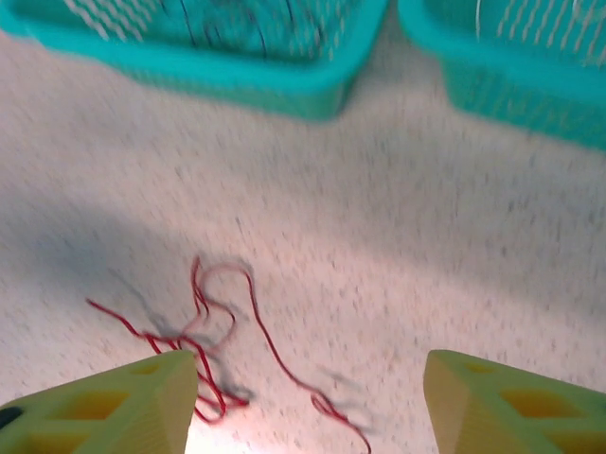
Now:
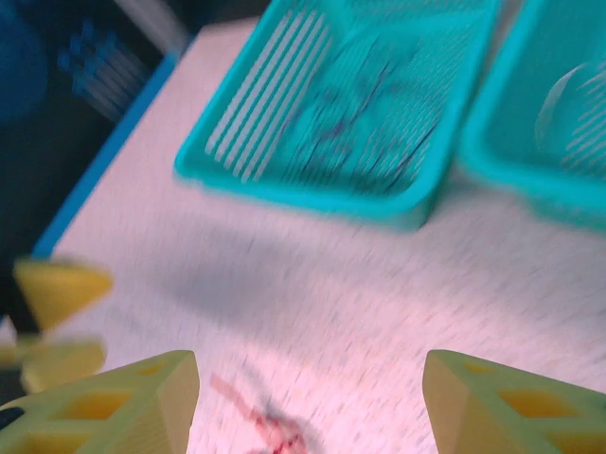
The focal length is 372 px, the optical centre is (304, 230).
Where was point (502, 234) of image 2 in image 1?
[422, 125]
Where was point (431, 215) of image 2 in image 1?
[348, 100]
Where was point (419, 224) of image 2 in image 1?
[335, 112]
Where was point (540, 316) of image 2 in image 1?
[453, 212]
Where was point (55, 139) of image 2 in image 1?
out of view
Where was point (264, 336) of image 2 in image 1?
[156, 245]
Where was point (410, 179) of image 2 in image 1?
[325, 58]
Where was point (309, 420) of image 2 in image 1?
[214, 332]
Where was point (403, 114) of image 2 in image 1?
out of view
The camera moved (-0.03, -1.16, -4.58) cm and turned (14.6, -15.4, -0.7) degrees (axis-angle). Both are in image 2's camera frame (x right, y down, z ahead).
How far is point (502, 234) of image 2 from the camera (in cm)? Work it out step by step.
Same point in image 1: (422, 125)
Lens distortion: small
Corrected for the turn = (422, 125) rotated by (-14.6, 15.4, 0.7) degrees = (539, 218)
Disparity in x = 539 - 502 = 37 px
Pixels from centre = 539 - 304 = 235 px
Depth = (focal length · move right - pixels from centre · move ahead) / disparity = (372 · (-0.03) - 235 · (-4.58)) / 37 = (-11.16 - (-1076.3)) / 37 = 1065.14 / 37 = 28.8 cm
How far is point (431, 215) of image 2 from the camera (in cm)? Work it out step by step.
Same point in image 1: (348, 100)
Lens distortion: small
Corrected for the turn = (348, 100) rotated by (-14.6, 15.4, 0.7) degrees = (451, 196)
Disparity in x = 451 - 431 = 20 px
Pixels from centre = 451 - 304 = 147 px
Depth = (focal length · move right - pixels from centre · move ahead) / disparity = (372 · (-0.03) - 147 · (-4.58)) / 20 = (-11.16 - (-673.26)) / 20 = 662.1 / 20 = 33.1 cm
